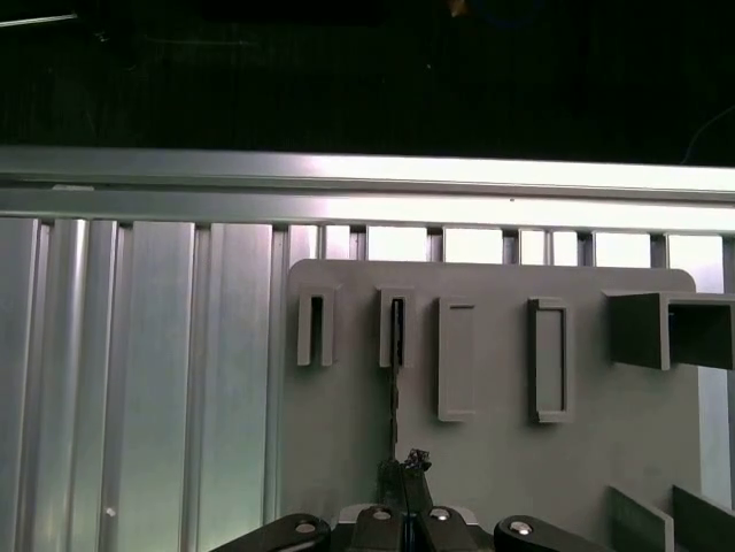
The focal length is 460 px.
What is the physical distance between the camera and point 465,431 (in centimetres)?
22.3

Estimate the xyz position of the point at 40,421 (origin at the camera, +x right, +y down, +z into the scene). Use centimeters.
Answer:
(-16.0, 6.8, 22.1)

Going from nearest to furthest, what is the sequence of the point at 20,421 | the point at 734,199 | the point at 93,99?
the point at 20,421, the point at 734,199, the point at 93,99

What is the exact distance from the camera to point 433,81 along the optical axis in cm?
105.3

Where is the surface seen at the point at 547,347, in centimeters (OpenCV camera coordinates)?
(8.7, 3.1, 21.7)

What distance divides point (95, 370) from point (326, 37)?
102.3 centimetres

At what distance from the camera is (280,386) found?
226mm

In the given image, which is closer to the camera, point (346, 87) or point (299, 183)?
point (299, 183)

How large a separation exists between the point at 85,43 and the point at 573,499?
126.8cm

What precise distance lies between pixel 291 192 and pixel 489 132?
0.925 m

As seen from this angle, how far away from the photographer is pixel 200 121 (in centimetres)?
101.5

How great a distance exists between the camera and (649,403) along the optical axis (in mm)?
226

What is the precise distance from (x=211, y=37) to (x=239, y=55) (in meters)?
0.077

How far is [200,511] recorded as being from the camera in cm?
22.2

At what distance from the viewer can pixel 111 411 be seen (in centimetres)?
22.3

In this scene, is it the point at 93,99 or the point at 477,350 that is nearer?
the point at 477,350

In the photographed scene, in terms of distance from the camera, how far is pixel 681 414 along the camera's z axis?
227 millimetres

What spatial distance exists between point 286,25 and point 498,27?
0.500 m

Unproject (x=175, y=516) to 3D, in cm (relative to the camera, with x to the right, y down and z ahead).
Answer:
(-9.4, 11.5, 22.2)

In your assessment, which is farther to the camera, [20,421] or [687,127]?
[687,127]

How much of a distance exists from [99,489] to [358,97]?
977 mm

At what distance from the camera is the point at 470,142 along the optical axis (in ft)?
3.425

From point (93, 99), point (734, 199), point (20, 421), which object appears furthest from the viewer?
point (93, 99)
